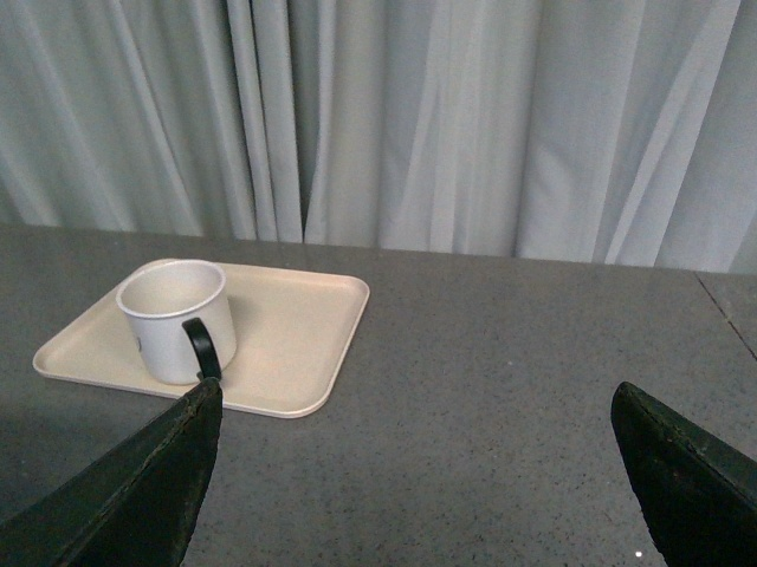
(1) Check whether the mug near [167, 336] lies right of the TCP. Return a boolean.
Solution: False
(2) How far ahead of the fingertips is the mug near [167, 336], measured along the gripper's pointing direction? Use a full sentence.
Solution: The approach-axis offset between the TCP and the mug near [167, 336] is 25.5 centimeters.
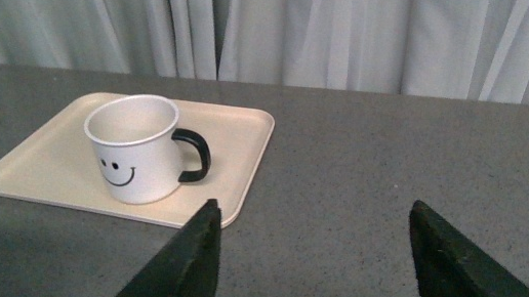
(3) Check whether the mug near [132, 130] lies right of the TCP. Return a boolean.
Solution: False
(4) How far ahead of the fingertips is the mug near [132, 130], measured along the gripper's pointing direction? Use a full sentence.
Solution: The approach-axis offset between the TCP and the mug near [132, 130] is 32.8 centimeters.
